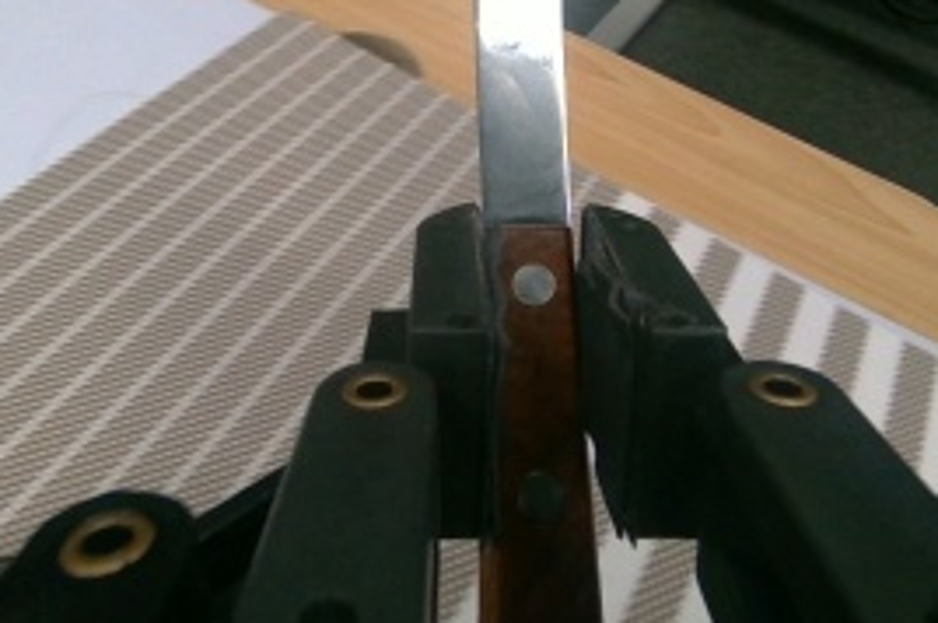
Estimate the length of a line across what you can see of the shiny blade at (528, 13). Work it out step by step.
True size ≈ 1.2 cm
Endpoints: (478, 15), (562, 12)
Size in the image = sqrt((562 - 478)^2 + (15 - 12)^2) = 84 px
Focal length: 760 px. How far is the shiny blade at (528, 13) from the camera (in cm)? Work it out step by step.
Distance from the camera = focal length * true size / size in the image = 760 * 1.2 / 84 = 10.9 cm
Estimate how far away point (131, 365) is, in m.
0.200
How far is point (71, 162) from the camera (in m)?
0.238
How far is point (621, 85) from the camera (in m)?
0.330
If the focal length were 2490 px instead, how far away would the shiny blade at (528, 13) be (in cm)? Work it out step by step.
Distance from the camera = focal length * true size / size in the image = 2490 * 1.2 / 84 = 35.6 cm
